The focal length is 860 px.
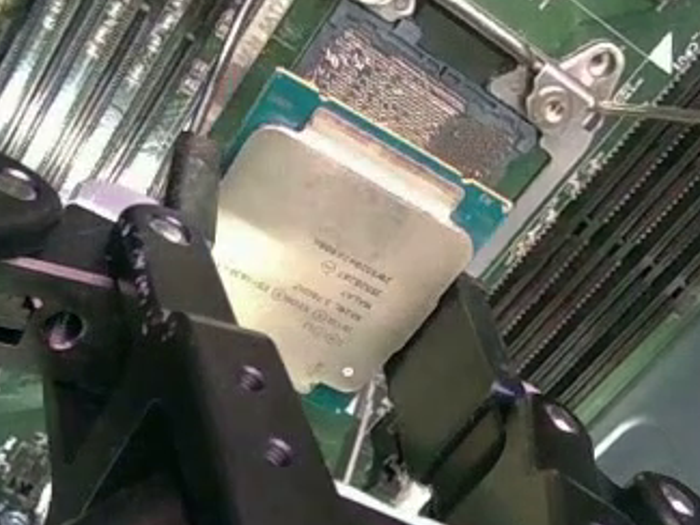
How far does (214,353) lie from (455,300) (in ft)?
0.225

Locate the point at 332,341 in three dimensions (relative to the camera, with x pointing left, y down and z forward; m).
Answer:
(0.003, 0.014, 0.150)

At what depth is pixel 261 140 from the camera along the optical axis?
5.17 inches

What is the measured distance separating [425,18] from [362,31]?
0.013m

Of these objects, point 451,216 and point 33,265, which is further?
point 451,216

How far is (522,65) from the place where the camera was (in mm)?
183

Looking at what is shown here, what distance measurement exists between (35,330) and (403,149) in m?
0.068

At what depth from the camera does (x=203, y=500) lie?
72 mm

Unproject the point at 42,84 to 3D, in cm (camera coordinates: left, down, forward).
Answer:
(6.4, -3.7, 17.4)

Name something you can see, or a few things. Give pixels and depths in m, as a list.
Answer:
- cpu (365,242): 0.141 m

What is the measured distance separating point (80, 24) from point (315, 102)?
6.4 cm

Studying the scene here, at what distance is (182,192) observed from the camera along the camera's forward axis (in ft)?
0.416

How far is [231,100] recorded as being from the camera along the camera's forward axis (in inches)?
7.10

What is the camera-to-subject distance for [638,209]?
7.83 inches

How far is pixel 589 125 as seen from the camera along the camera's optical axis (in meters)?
0.190

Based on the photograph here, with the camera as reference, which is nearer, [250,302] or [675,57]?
[250,302]

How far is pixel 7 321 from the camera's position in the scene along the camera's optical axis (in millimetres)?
99

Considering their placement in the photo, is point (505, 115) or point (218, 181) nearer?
point (218, 181)
